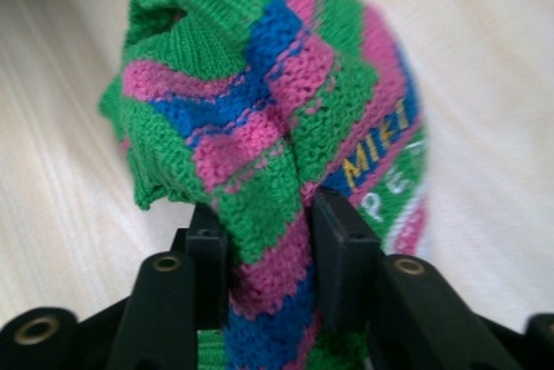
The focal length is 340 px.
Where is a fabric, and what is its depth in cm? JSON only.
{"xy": [259, 105], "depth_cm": 8.9}
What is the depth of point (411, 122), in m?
0.117
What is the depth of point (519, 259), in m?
0.126
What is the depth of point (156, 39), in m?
0.093
